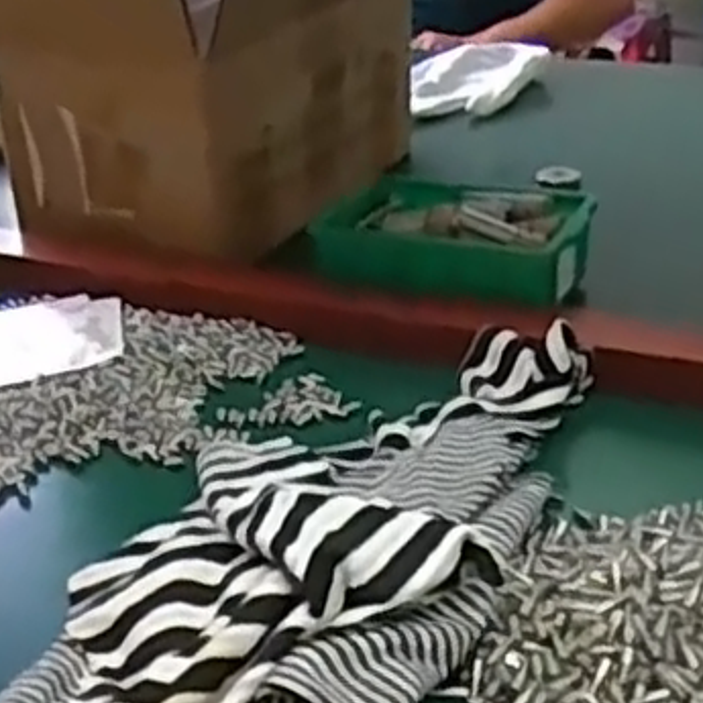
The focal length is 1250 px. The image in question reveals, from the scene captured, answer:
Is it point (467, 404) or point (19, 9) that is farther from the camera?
point (19, 9)

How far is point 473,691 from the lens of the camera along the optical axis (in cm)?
43.0

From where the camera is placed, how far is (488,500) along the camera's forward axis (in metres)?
0.51

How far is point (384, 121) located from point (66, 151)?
24.4cm

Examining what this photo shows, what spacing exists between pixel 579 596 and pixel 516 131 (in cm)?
71.3

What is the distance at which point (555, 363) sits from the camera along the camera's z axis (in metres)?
0.59

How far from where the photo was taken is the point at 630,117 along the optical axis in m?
1.13

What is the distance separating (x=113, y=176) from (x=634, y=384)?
349mm

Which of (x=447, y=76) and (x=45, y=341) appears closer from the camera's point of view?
(x=45, y=341)

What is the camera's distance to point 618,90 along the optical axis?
1128 mm

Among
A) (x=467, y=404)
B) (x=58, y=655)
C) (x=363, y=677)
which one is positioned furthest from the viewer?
(x=467, y=404)

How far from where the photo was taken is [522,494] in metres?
0.53

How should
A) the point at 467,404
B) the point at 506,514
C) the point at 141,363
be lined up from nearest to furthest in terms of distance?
the point at 506,514 → the point at 467,404 → the point at 141,363

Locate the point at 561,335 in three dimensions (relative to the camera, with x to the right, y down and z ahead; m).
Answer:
(0.098, -0.008, 0.597)

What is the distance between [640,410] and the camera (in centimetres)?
62.3

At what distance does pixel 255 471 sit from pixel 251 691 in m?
0.15

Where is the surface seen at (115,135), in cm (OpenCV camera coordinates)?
(-14.7, -13.4, 76.9)

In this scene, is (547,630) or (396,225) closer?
(547,630)

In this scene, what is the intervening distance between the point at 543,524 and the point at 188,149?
337 millimetres

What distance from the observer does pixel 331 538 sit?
0.43m

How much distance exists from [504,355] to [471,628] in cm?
19.9

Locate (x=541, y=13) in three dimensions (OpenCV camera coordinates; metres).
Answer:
(0.279, -0.500, 1.881)

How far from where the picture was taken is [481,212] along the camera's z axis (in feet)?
2.31
